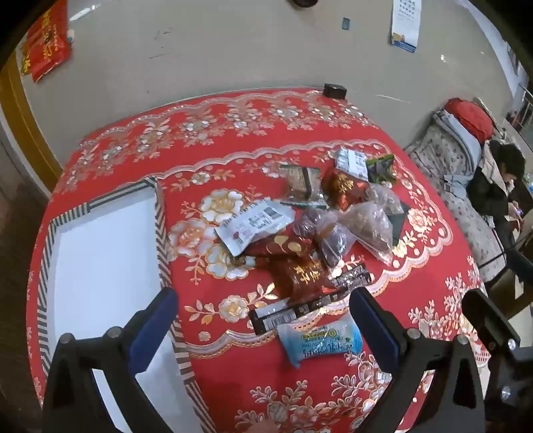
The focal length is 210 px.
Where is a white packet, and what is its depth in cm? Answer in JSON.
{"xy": [263, 218], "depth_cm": 22.2}
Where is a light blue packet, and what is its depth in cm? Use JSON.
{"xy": [339, 335], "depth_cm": 16.6}
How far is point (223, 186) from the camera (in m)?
0.287
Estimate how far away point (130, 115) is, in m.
0.435
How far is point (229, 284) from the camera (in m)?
0.213
